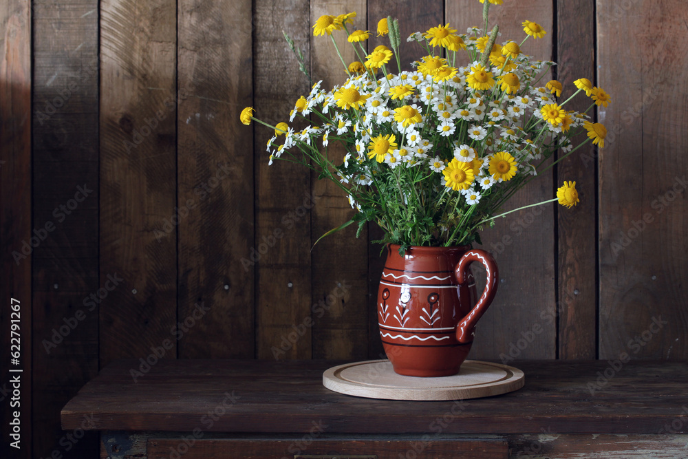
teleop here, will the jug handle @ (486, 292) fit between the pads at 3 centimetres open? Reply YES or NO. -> NO
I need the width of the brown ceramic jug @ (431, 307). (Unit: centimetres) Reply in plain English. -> The span of the brown ceramic jug @ (431, 307) from edge to edge is 12.4 centimetres.
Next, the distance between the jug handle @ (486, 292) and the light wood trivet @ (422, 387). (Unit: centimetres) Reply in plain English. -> The jug handle @ (486, 292) and the light wood trivet @ (422, 387) sit about 13.4 centimetres from each other.
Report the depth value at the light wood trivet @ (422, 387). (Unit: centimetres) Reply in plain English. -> Seen from the camera, the light wood trivet @ (422, 387) lies at a depth of 99.6 centimetres.
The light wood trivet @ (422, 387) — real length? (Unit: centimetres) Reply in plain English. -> At full length, the light wood trivet @ (422, 387) measures close to 24.1 centimetres.
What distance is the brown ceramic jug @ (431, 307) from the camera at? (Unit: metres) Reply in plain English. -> The range from the camera to the brown ceramic jug @ (431, 307) is 1.021 metres.
